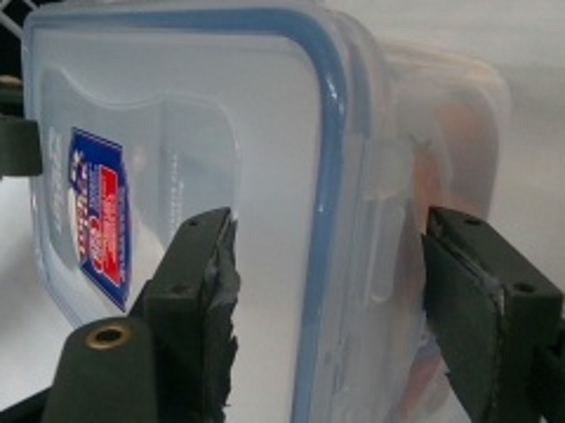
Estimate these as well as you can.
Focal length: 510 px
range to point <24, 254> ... 36 centimeters
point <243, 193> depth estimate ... 10 centimeters
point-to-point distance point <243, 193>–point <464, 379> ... 5 centimeters
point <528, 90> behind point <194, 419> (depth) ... 11 centimeters
